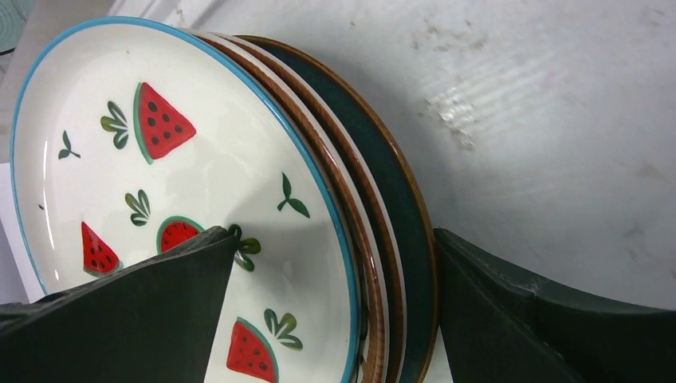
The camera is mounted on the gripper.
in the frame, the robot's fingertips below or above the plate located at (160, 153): Below
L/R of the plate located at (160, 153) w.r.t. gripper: Left
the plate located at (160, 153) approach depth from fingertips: 1.1 inches
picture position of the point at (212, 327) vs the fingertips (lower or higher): Lower
